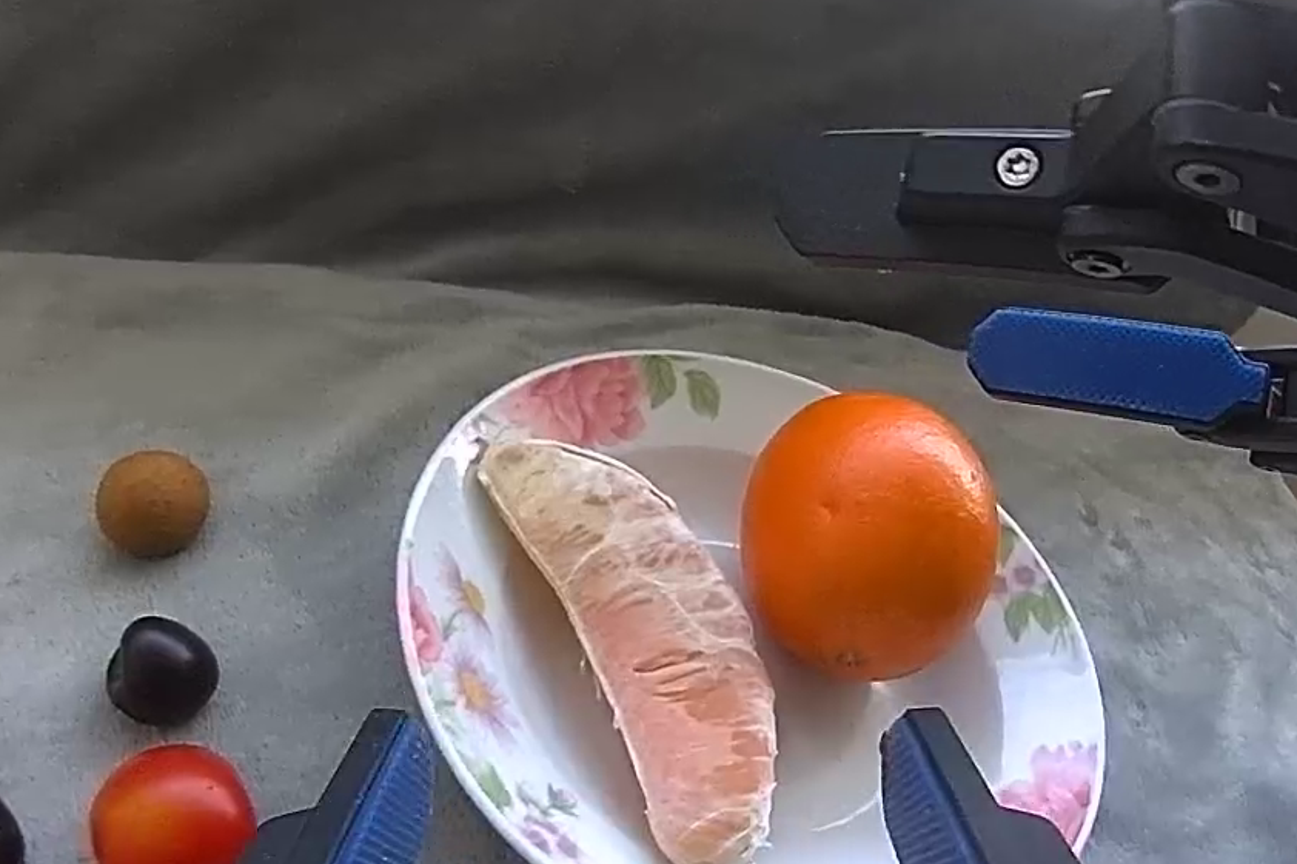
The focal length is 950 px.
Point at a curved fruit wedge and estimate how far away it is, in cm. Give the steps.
Position in the image: (663, 630)
Opposite edges: (594, 667), (736, 598)
Apparent span = sqrt((736 - 594)**2 + (667 - 598)**2) = 158 px
Actual span ~ 3.6 cm
Distance from the camera = focal length * actual span / apparent span = 950 * 3.6 / 158 = 21.6 cm
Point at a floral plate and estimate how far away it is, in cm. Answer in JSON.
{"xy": [492, 652], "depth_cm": 19.6}
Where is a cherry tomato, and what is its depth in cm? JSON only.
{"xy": [176, 818], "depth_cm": 14.4}
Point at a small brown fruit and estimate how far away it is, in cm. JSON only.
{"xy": [150, 498], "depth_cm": 19.3}
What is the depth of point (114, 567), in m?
0.20
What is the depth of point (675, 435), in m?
0.27
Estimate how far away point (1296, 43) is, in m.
0.06
